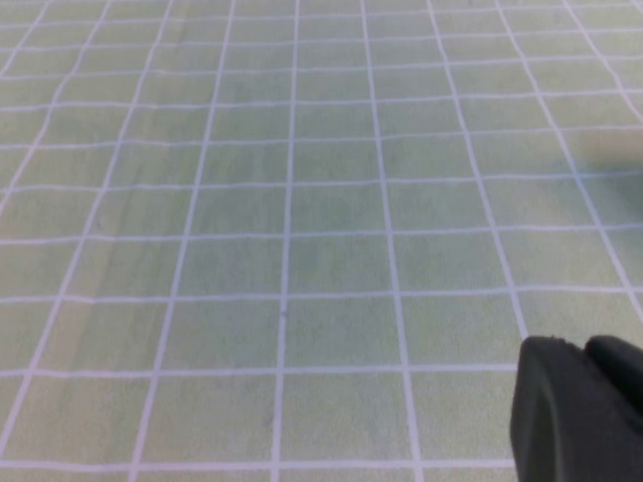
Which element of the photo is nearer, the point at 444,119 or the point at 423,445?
the point at 423,445

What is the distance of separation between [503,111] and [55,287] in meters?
0.239

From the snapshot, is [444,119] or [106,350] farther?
[444,119]

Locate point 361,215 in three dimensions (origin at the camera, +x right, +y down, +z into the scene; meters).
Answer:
(0.018, -0.012, 0.317)

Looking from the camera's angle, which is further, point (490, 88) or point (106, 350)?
point (490, 88)

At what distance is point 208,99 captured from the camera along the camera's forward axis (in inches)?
15.45

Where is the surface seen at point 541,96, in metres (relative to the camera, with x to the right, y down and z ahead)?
(0.118, -0.078, 0.380)

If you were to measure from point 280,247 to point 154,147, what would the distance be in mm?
103

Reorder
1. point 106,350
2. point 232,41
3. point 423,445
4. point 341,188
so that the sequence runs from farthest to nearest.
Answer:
point 232,41
point 341,188
point 106,350
point 423,445

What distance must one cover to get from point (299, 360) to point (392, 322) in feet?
0.131

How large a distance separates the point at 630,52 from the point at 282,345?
28.2 centimetres

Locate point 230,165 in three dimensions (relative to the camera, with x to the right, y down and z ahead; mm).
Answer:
(-46, -38, 348)

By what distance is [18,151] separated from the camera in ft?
1.195

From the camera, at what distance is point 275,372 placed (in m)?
0.258

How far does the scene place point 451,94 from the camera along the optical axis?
0.384 m

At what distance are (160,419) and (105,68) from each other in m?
0.255

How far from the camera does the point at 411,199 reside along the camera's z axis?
0.324 metres

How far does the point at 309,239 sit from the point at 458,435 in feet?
0.360

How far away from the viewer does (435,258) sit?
0.971ft

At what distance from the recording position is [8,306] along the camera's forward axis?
0.939 feet

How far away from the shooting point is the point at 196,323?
27.6 cm

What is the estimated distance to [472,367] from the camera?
25.6cm

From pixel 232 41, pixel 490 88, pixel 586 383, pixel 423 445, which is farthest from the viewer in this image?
pixel 232 41
